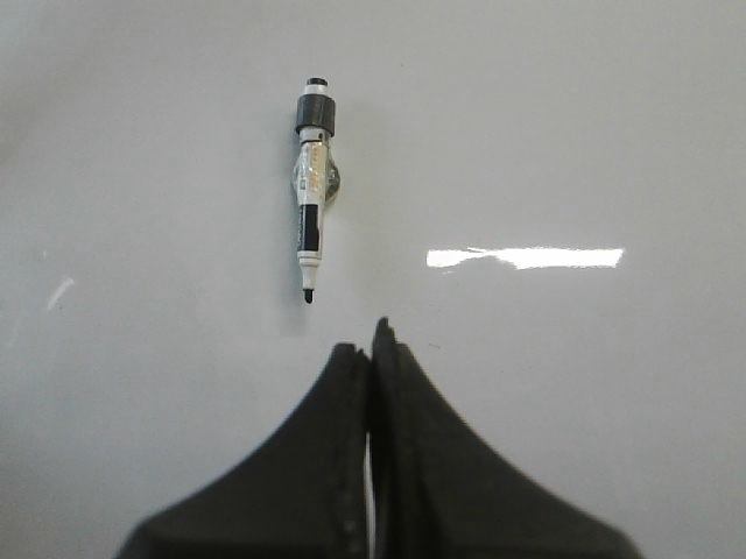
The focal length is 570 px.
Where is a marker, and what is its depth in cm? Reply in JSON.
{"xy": [312, 192], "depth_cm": 34.2}
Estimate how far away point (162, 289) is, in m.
0.37
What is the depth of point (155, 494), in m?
0.35
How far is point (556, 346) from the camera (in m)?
0.36
